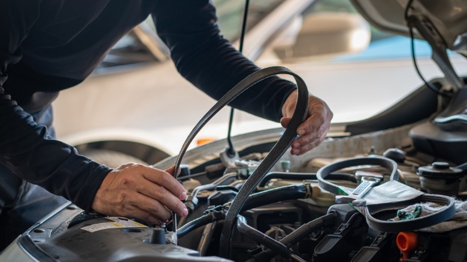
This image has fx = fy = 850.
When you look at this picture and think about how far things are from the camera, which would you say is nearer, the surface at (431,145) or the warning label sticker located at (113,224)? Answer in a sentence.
Measured from the camera, the closer of the surface at (431,145) and the warning label sticker located at (113,224) is the warning label sticker located at (113,224).
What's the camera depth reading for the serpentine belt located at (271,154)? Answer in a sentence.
The estimated depth of the serpentine belt located at (271,154) from the camera is 1.48 m.
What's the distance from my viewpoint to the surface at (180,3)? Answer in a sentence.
The surface at (180,3) appears at a camera distance of 1.92 m.
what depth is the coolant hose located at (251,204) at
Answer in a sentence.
The z-distance from the camera to the coolant hose located at (251,204) is 1.57 m.
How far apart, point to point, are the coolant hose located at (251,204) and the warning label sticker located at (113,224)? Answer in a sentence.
The direct distance between the coolant hose located at (251,204) and the warning label sticker located at (113,224) works out to 0.28 m.
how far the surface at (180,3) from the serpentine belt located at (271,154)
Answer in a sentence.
The distance separating the surface at (180,3) and the serpentine belt located at (271,154) is roughly 0.58 m.
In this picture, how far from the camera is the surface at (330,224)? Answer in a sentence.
The distance from the camera to the surface at (330,224) is 1.48 m.
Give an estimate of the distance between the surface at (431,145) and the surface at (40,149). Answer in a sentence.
A straight line from the surface at (431,145) to the surface at (40,149) would be 0.94 m long.
